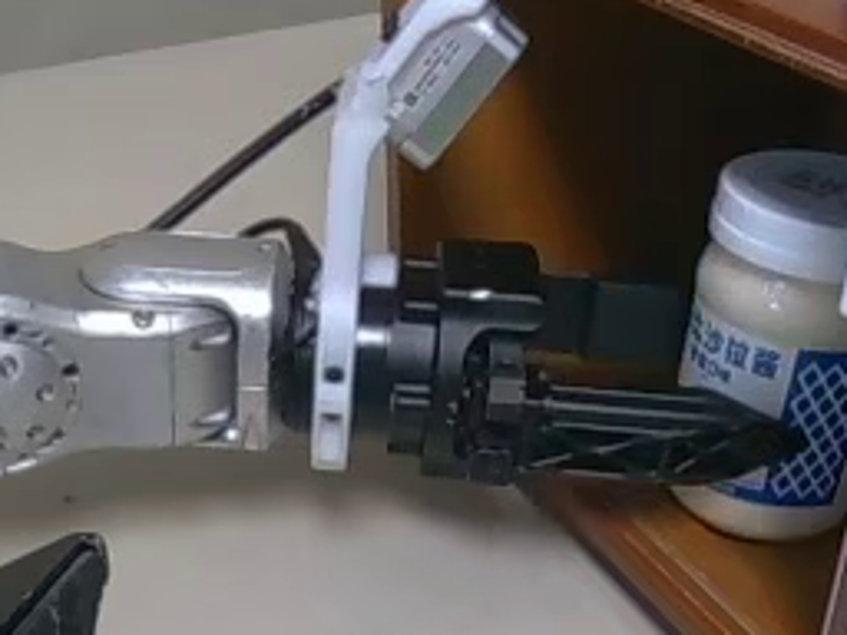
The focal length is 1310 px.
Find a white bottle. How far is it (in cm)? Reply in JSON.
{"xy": [772, 342], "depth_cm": 31.1}
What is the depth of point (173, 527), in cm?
38.9
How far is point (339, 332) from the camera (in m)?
0.314
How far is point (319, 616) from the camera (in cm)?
35.8
